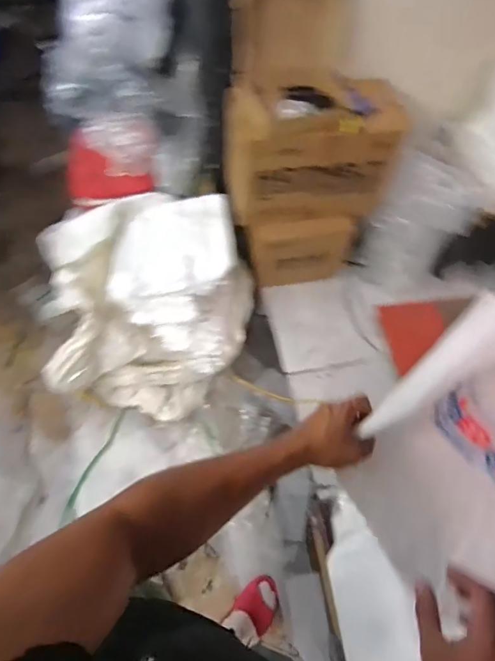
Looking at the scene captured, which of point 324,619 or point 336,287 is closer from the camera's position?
point 324,619

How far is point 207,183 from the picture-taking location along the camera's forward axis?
1757 millimetres

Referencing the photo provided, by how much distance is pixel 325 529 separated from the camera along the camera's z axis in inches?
47.81

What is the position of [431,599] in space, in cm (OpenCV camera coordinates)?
(19.3, 27.9, 45.9)

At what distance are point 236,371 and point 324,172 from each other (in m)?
0.784

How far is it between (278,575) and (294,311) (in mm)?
861

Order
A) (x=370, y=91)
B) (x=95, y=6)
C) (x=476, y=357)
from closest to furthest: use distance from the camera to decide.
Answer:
1. (x=476, y=357)
2. (x=370, y=91)
3. (x=95, y=6)

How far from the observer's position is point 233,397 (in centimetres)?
158.6

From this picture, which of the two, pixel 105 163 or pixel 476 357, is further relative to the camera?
pixel 105 163

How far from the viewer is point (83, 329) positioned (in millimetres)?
1387

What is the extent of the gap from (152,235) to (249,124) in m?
0.590

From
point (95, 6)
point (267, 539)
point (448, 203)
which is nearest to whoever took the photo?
point (267, 539)

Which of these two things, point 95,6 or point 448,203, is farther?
point 95,6

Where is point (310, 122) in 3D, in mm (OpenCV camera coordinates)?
(188, -621, 1184)

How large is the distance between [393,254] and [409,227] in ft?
0.423

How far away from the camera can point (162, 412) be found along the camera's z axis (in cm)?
155.4

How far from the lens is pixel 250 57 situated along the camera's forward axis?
1136mm

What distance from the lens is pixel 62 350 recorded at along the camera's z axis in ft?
4.548

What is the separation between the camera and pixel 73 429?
1.519 m

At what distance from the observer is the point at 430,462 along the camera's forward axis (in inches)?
24.87

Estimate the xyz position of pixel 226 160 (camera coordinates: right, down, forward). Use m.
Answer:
(-0.076, -0.623, 1.457)

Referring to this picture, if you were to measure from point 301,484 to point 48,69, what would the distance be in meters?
2.166

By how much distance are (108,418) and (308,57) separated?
1372 mm
